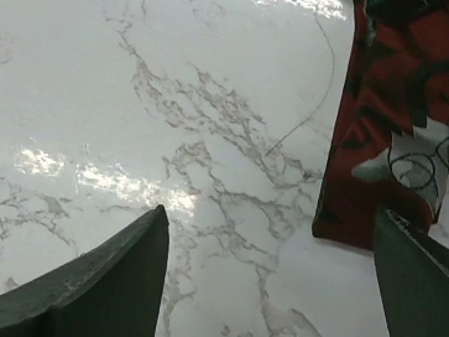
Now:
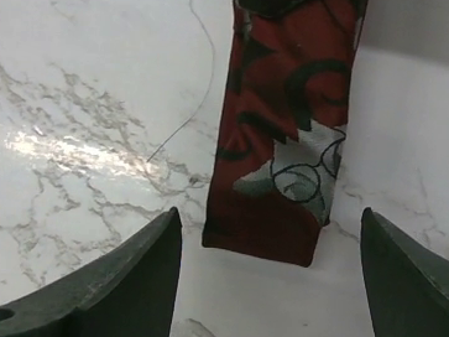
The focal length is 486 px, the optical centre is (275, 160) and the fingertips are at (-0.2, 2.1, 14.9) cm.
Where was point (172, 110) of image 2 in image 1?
[292, 110]
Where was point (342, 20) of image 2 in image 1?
out of view
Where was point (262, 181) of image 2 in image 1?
[379, 168]
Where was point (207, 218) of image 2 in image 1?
[319, 208]
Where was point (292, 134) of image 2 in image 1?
[407, 129]
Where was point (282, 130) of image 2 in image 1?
[398, 126]
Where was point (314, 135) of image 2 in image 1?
[429, 131]
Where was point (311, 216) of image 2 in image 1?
[424, 203]
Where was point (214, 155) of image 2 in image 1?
[328, 152]
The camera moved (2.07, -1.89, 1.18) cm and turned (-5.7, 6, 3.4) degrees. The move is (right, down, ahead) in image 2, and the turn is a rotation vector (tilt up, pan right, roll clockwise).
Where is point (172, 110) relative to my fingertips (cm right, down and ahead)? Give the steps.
Match in image 1: (292, 110)
Lens distortion: small
With the camera's turn undone = (292, 110) rotated by (5.7, -6, -3.4) degrees = (236, 61)
Shift in x = 236 - 172 = 64 px
Pixels from centre = 236 - 275 = -39 px
Depth = (focal length * move right - pixels from centre * move ahead) / shift = (486 * 2.07 - (-39) * 1.18) / 64 = (1006.02 - (-46.02)) / 64 = 1052.04 / 64 = 16.4 cm
Right of the camera = (x - centre x) * depth / focal length = (172 - 275) * 16.4 / 486 = -3.5 cm
Down from the camera = (y - centre y) * depth / focal length = (110 - 160) * 16.4 / 486 = -1.7 cm
Offset = (right, down, depth) - fingertips = (-3.5, -1.7, 16.4) - (-0.2, 2.1, 14.9) = (-3.3, -3.8, 1.5) cm
Would closing now pinch that exact spot? no
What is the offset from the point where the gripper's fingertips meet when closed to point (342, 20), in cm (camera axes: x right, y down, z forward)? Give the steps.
Match in image 1: out of view, so can't triangulate
Estimated depth: about 13.6 cm
Right of the camera = (x - centre x) * depth / focal length = (342 - 275) * 13.6 / 486 = 1.9 cm
Down from the camera = (y - centre y) * depth / focal length = (20 - 160) * 13.6 / 486 = -3.9 cm
Offset = (right, down, depth) - fingertips = (1.9, -3.9, 13.6) - (-0.2, 2.1, 14.9) = (2.1, -6.0, -1.3) cm
Would closing now pinch that exact spot? no
